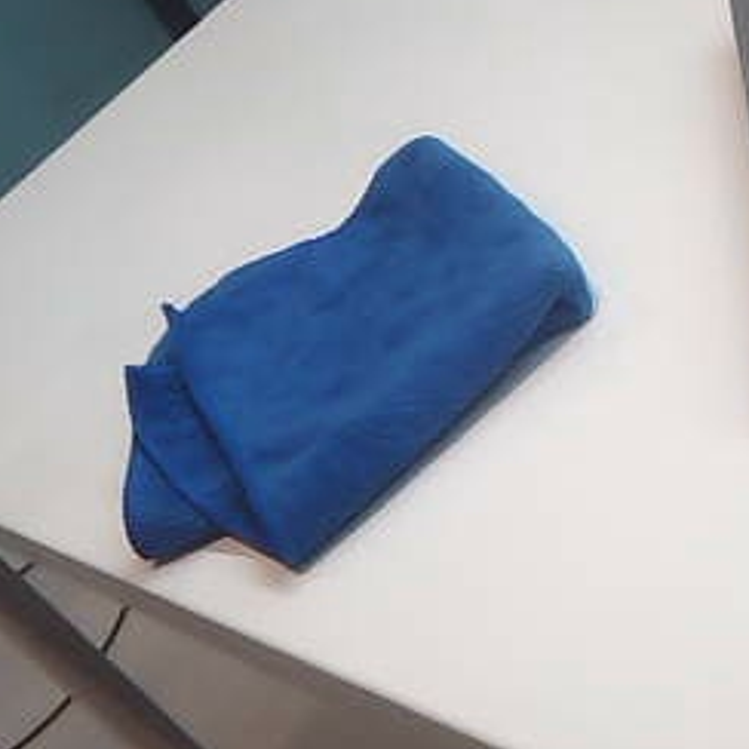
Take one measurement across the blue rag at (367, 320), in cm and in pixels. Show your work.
Actual size ≈ 16.6 cm
Opposite edges: (126, 531), (510, 197)
Size in the image = √((510 − 126)² + (531 − 197)²) = 509 px
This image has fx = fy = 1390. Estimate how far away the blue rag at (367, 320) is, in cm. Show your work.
Depth = focal length × actual size / size in the image = 1390 × 16.6 / 509 = 45.3 cm
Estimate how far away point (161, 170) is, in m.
0.788
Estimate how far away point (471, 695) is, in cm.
31.3
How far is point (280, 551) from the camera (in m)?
0.386
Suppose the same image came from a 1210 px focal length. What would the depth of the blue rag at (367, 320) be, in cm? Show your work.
Depth = focal length × actual size / size in the image = 1210 × 16.6 / 509 = 39.5 cm
